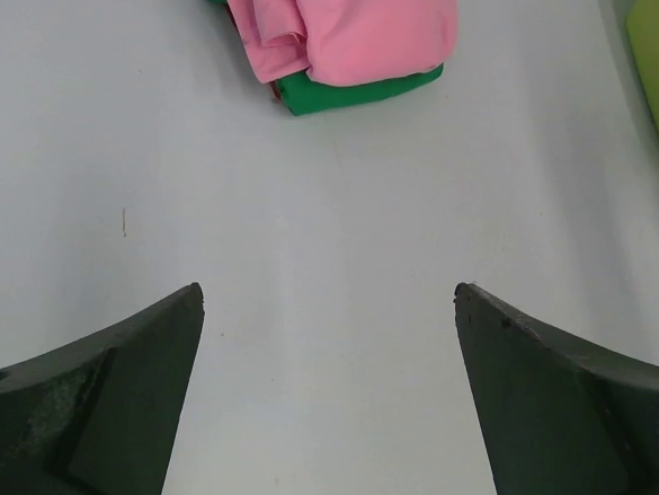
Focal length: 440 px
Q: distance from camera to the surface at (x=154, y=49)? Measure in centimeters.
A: Approx. 40.8 centimeters
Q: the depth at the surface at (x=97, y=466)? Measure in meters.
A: Approx. 0.084 meters
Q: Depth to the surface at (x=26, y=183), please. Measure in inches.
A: Approx. 13.7 inches
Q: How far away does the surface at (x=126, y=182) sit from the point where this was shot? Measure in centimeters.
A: Approx. 37.1 centimeters
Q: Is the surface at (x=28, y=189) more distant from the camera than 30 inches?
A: Nope
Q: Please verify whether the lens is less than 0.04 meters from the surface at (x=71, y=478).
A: Nope
